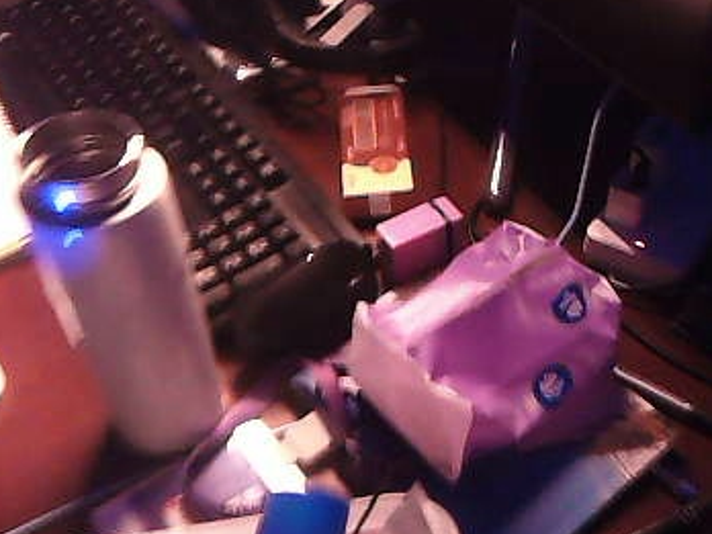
distance from the spot at pixel (700, 62) to the spot at pixel (68, 207)? [cm] Number only.
Answer: 33.5
How much distance lies between the spot at pixel (688, 322) and the spot at pixel (404, 250), point to point? [cm] Number only.
Answer: 19.4
Find the distance between the spot at pixel (688, 381) and the spot at pixel (234, 391). [cm] Number only.
Answer: 28.4
Which is farther away in this picture, the spot at pixel (176, 33) or the spot at pixel (700, 62)?
Answer: spot at pixel (176, 33)
distance from camera to the spot at pixel (234, 391)? [cm] Number only.
Answer: 58.3
